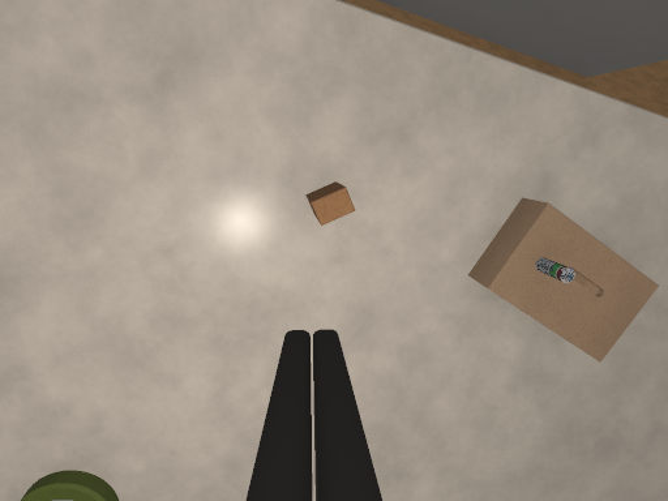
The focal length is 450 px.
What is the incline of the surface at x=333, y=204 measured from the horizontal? around 0 deg
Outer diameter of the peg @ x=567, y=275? around 13 mm
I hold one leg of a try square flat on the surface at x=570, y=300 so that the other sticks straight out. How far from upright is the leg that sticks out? around 0 deg
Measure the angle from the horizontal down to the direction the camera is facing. around 75 deg
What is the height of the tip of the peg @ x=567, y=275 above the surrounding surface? around 36 mm
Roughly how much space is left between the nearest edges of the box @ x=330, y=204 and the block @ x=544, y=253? around 144 mm
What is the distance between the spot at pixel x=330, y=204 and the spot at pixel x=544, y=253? around 200 mm
